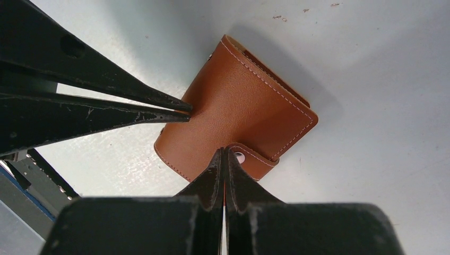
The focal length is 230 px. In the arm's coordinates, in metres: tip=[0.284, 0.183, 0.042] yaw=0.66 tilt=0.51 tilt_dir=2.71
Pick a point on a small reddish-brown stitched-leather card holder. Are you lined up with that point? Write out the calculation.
Small reddish-brown stitched-leather card holder: pixel (252, 115)
Where the gripper would land: (235, 132)
Offset right in the image ~ 0.015 m
Offset up in the image ~ 0.025 m
Image right, in the arm's axes = (cos(yaw), sin(yaw)) = (cos(0.66), sin(0.66)) = (0.790, 0.613)
Image up, in the arm's axes = (-sin(yaw), cos(yaw)) = (-0.613, 0.790)
Move = offset right * image right + offset up * image up = 0.015 * (0.790, 0.613) + 0.025 * (-0.613, 0.790) = (-0.003, 0.029) m
Target = tip + move = (0.284, 0.183) + (-0.003, 0.029) = (0.281, 0.212) m
Length of the move = sqrt((-0.003)**2 + 0.029**2) = 0.029 m
Lined up (within 0.02 m)? 0.029 >= 0.02, so no
